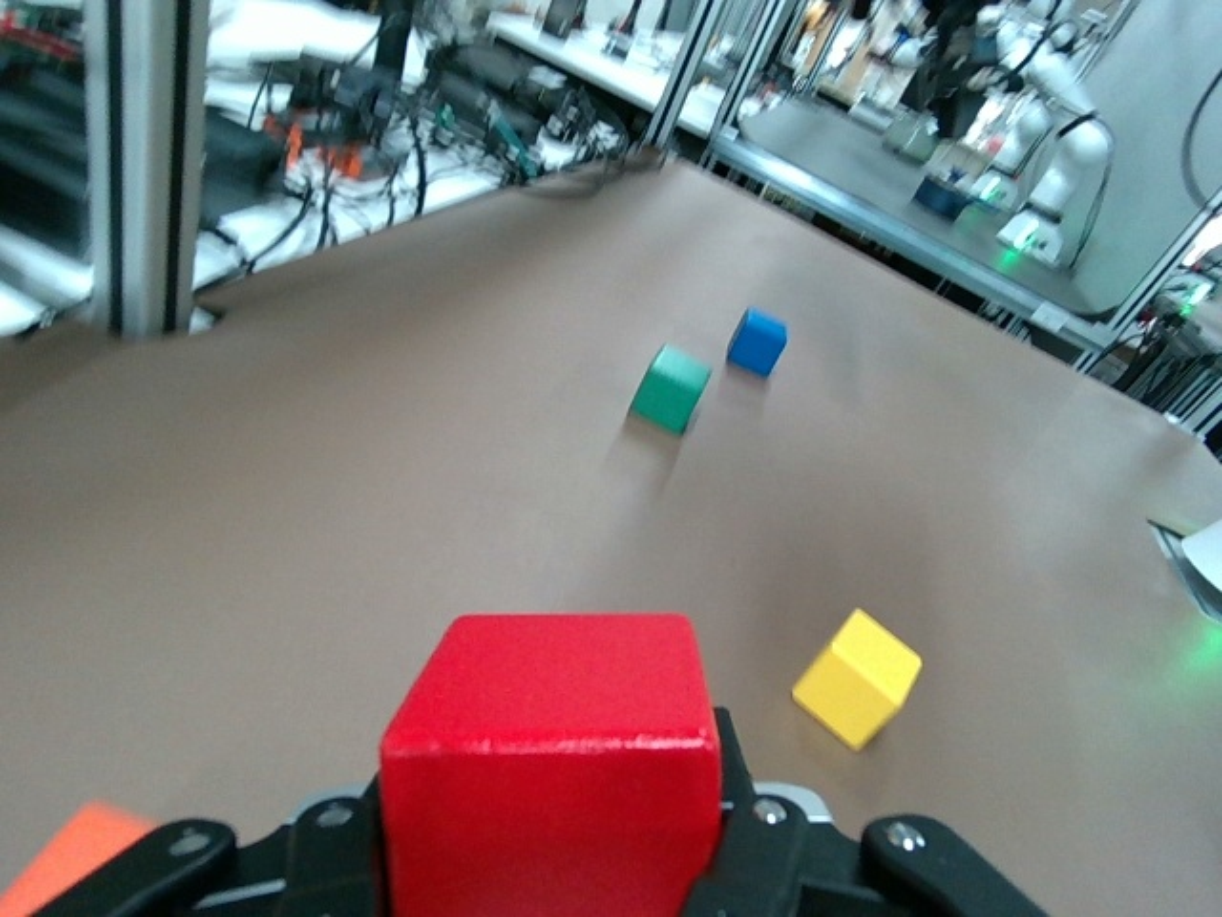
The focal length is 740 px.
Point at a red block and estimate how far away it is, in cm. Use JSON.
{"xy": [554, 755], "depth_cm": 10.0}
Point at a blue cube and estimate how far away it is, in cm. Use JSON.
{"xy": [760, 335], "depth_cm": 79.0}
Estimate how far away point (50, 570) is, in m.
0.339
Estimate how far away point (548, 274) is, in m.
0.815
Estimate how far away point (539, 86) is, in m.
1.247
